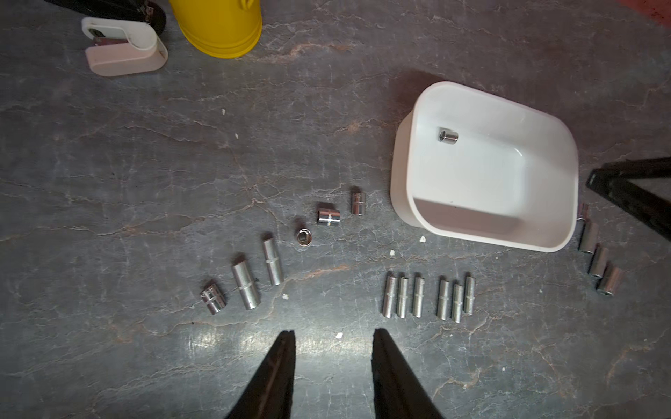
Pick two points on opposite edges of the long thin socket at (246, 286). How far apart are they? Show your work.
Actual size: about 4.8 cm
Edges: (238, 263), (254, 307)
Size in pixels = sqrt((254 - 238)^2 + (307 - 263)^2) = 47 px
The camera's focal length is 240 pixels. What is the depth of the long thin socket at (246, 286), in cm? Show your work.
Depth = focal length * actual size / size in pixels = 240 * 4.8 / 47 = 24.5 cm
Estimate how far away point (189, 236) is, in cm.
25.4
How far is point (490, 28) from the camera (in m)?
0.374
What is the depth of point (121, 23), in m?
0.225
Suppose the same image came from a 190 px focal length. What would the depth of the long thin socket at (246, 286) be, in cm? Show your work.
Depth = focal length * actual size / size in pixels = 190 * 4.8 / 47 = 19.4 cm
